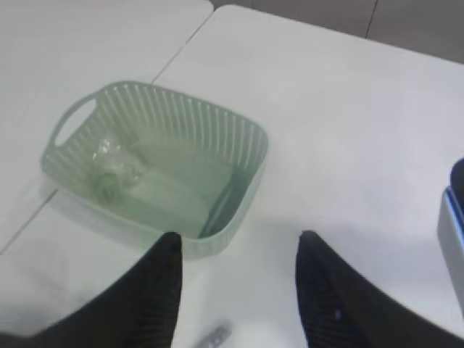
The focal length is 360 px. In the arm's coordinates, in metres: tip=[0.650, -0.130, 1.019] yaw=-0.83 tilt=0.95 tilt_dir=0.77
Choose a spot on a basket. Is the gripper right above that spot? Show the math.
Basket: at (200, 152)
Going straight down, the gripper lands at: (246, 347)
Error right in the picture ≈ -0.056 m
Error up in the picture ≈ 0.218 m
Picture right, in the arm's axes = (cos(yaw), sin(yaw)) = (cos(-0.83), sin(-0.83)) = (0.675, -0.738)
Picture up, in the arm's axes = (-sin(yaw), cos(yaw)) = (0.738, 0.675)
Move = error right * picture right + error up * picture up = -0.056 * (0.675, -0.738) + 0.218 * (0.738, 0.675) = (0.123, 0.188) m
New position = tip + move = (0.650, -0.130) + (0.123, 0.188) = (0.773, 0.058) m
Length of the move = sqrt(0.123^2 + 0.188^2) = 0.225 m
Lined up (within 0.02 m)? 0.225 >= 0.02, so no
